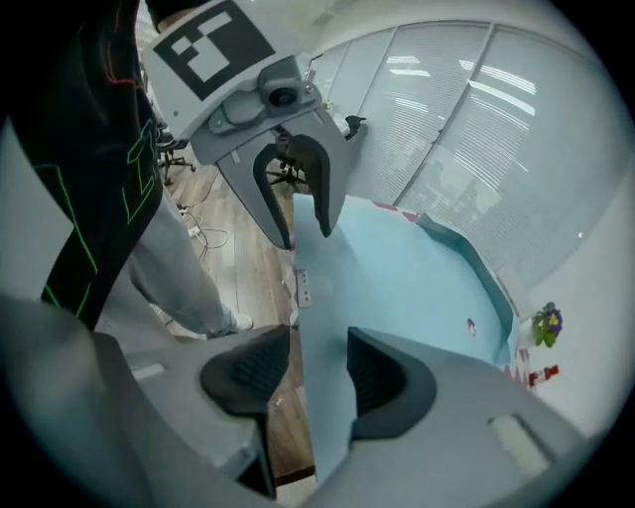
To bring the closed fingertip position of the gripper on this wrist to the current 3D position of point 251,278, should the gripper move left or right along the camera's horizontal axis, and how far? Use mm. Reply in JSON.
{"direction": "left", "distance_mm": 423}

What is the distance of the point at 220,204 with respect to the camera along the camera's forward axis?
4.067ft

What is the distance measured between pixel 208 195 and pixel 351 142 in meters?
1.767

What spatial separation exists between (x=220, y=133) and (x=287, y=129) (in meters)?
0.048

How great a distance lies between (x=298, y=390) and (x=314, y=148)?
0.891m

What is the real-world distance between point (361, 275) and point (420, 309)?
0.083 meters

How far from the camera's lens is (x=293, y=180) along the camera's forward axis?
1700 mm

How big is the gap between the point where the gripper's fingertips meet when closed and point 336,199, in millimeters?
102

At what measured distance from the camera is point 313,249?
0.162 metres

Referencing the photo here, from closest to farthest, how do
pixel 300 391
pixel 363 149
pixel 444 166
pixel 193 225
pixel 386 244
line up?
pixel 386 244, pixel 300 391, pixel 444 166, pixel 193 225, pixel 363 149

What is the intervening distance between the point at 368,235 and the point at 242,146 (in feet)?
0.574

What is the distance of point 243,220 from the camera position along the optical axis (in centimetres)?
119.9

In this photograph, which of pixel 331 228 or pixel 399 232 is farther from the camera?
pixel 399 232

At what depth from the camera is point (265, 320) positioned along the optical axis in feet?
2.590

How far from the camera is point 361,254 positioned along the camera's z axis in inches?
6.70

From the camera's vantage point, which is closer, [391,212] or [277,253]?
[391,212]

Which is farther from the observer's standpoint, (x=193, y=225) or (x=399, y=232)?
(x=193, y=225)

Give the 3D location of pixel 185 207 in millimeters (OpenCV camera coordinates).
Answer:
(-1219, -421, 1074)

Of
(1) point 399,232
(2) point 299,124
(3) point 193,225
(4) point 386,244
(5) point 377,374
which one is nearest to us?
(5) point 377,374

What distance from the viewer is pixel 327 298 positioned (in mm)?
129

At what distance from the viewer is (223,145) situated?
8.2 centimetres

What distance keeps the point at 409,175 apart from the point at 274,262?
1277mm

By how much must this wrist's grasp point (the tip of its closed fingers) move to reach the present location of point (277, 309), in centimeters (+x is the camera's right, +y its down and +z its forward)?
(-23.5, 28.0, 74.2)

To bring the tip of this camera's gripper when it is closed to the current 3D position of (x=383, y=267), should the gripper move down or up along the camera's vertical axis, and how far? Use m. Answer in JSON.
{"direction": "up", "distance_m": 0.037}

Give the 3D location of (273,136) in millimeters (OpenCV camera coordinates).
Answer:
(-32, -84, 89)

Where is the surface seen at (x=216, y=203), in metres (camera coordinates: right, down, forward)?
(-0.962, -0.475, 1.229)

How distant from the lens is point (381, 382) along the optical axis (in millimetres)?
63
